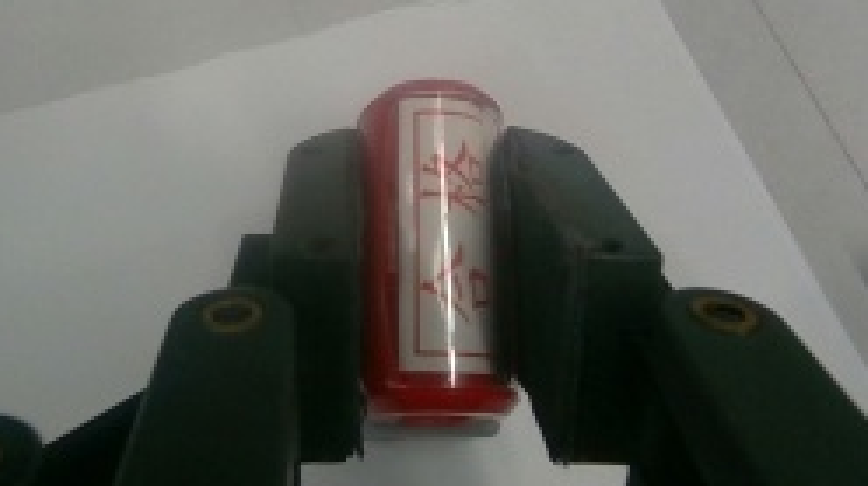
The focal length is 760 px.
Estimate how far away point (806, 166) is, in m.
0.145
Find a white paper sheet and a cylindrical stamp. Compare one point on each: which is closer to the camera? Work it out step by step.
White paper sheet: pixel (71, 208), depth ~ 13.9 cm
Cylindrical stamp: pixel (439, 389), depth ~ 8.4 cm
Comparison: 8.4 < 13.9
Closer to the camera: cylindrical stamp
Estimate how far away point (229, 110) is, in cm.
14.6
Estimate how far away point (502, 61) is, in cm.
15.1
